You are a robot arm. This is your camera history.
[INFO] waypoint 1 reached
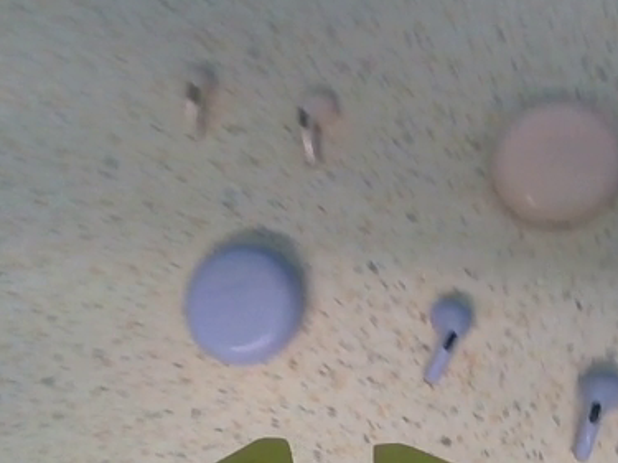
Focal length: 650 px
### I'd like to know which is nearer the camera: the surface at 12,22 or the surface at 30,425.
surface at 30,425

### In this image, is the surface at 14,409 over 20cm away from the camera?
Yes

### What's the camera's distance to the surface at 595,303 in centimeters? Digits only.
24.4

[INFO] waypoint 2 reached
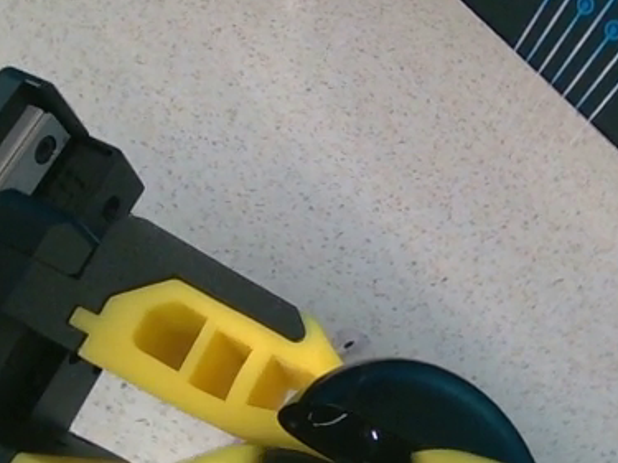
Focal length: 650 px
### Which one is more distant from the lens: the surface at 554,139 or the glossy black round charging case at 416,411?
surface at 554,139

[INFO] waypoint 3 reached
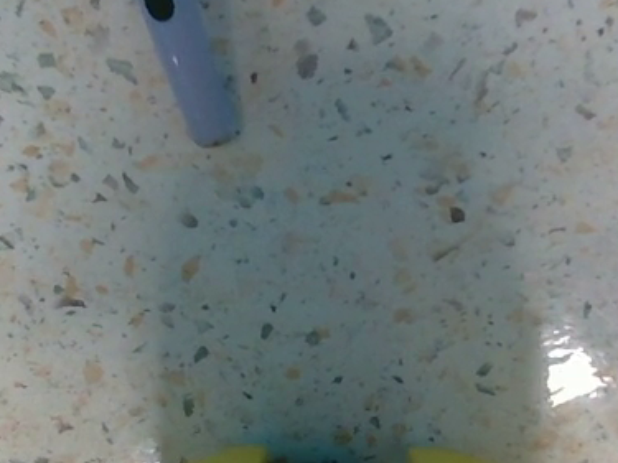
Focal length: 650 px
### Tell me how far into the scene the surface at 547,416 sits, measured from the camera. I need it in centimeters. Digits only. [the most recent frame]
8.8

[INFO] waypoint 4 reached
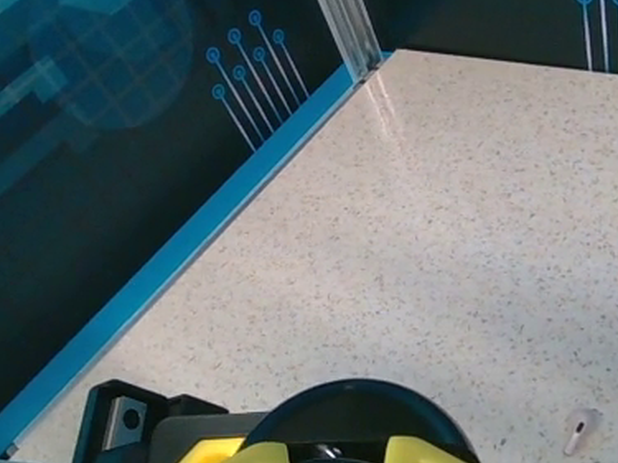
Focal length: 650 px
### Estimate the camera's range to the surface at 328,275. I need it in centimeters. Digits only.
62.3

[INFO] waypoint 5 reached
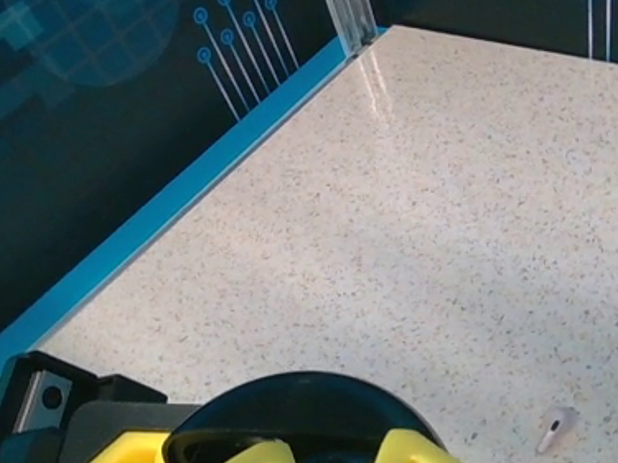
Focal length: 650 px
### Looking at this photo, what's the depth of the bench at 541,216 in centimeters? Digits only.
53.6

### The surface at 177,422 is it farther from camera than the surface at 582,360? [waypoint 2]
No

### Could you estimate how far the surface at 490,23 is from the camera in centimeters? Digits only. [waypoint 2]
70.0

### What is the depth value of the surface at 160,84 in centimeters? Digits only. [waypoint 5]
71.9

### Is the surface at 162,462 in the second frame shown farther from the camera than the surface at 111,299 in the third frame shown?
Yes

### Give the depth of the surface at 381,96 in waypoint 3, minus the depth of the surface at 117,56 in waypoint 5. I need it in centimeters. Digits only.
-59.4

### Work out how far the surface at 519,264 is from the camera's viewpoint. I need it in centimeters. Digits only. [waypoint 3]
8.4

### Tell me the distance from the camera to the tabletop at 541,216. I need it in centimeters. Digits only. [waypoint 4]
57.1

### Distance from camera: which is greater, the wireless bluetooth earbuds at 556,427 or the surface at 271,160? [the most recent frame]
surface at 271,160

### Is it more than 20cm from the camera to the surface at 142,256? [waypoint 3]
No

